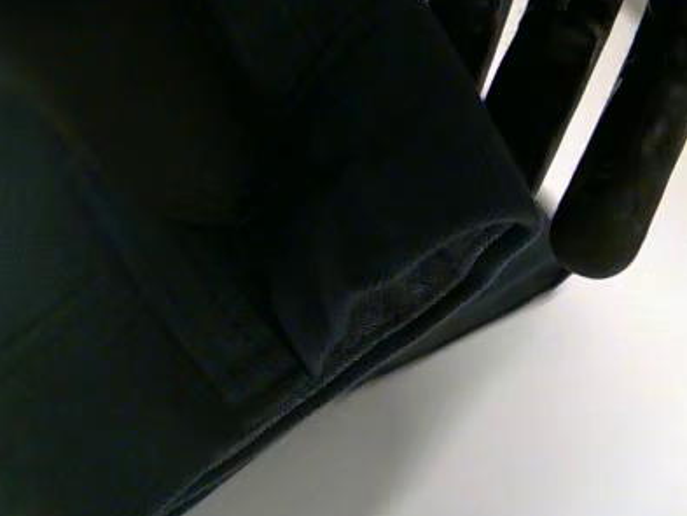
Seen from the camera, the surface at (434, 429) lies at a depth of 23.9 centimeters.
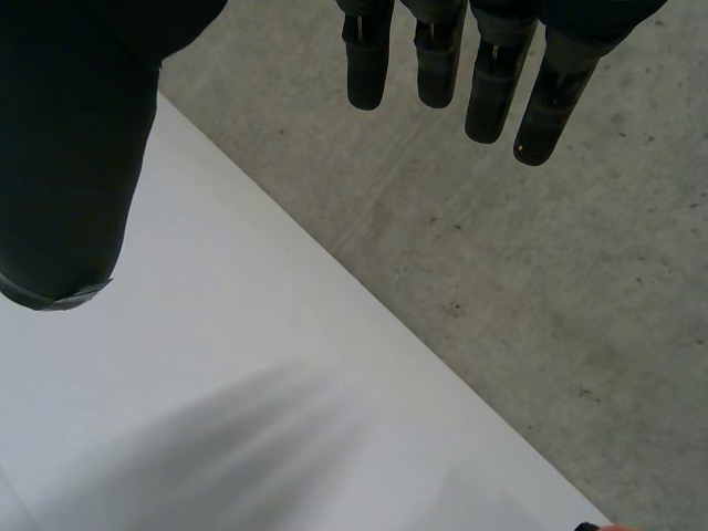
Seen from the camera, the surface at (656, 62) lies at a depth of 53.6 centimeters.
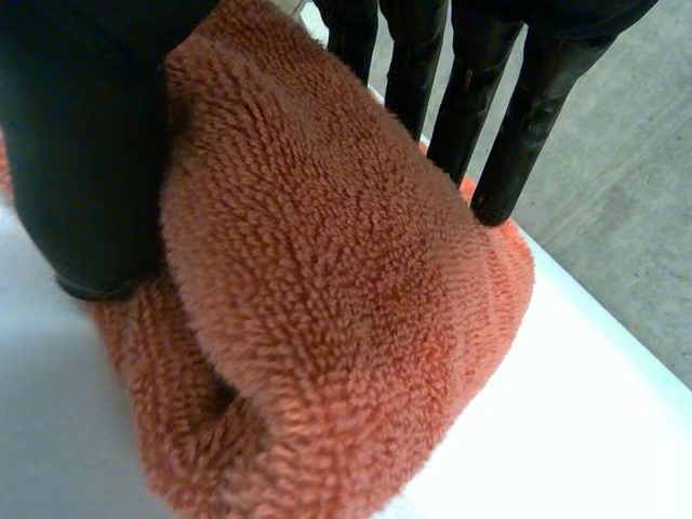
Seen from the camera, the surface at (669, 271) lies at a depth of 51.1 centimeters.
